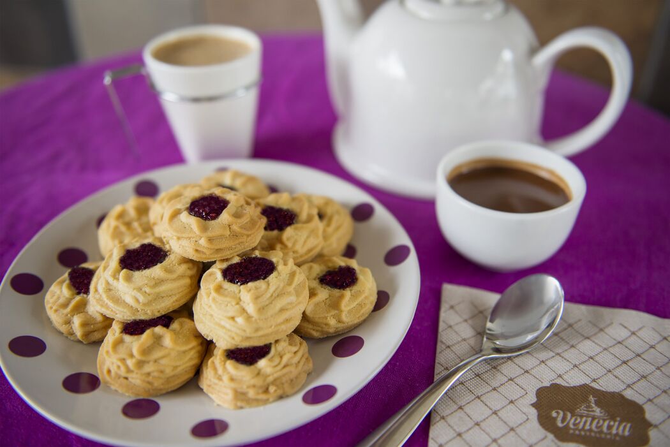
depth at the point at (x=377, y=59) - 42.8cm
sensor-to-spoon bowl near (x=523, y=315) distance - 36.5cm
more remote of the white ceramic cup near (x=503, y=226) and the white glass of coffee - The white glass of coffee
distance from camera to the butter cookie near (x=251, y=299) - 33.1cm
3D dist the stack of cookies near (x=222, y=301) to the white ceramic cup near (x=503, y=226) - 13.3cm
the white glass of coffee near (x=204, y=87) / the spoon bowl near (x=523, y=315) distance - 21.1cm
